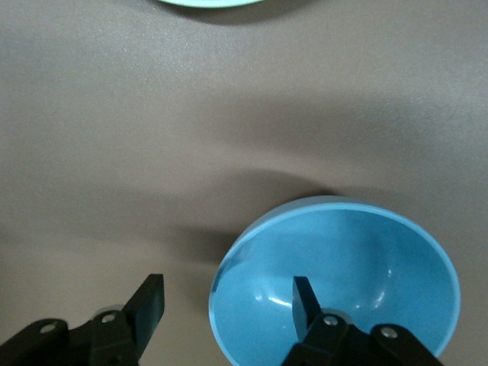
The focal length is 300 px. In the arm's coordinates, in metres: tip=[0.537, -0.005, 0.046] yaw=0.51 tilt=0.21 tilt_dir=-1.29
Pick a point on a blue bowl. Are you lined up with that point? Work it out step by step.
Blue bowl: pixel (358, 267)
Where the gripper would land: (231, 277)
Error right in the picture ≈ 0.087 m
Error up in the picture ≈ -0.009 m (measured in the arm's xy plane; from this camera angle, the point appears above the landing spot)
Picture right, in the arm's axes = (cos(yaw), sin(yaw)) = (cos(0.51), sin(0.51)) = (0.873, 0.488)
Picture up, in the arm's axes = (-sin(yaw), cos(yaw)) = (-0.488, 0.873)
Move = error right × picture right + error up × picture up = 0.087 × (0.873, 0.488) + (-0.009) × (-0.488, 0.873) = (0.080, 0.035) m
Target = tip + move = (0.537, -0.005) + (0.080, 0.035) = (0.617, 0.030) m
Distance to move = √(0.080² + 0.035²) = 0.087 m
Lined up (within 0.02 m)? 0.087 ≥ 0.02, so no
